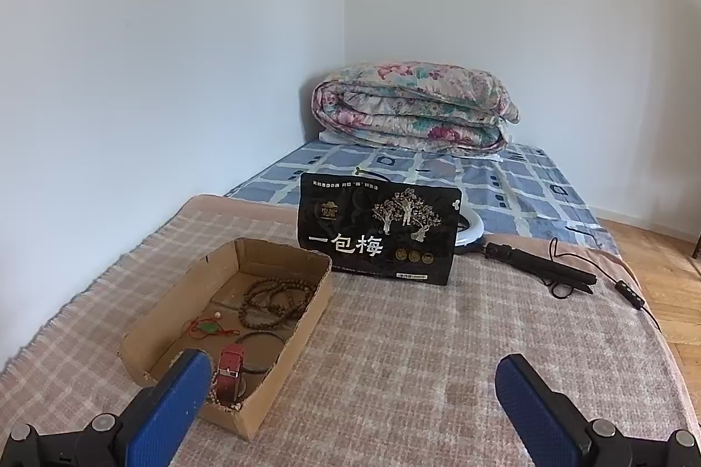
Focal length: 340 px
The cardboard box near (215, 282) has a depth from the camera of 18.7 in.
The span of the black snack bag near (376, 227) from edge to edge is 5.6 in.
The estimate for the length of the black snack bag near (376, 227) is 9.3 in.
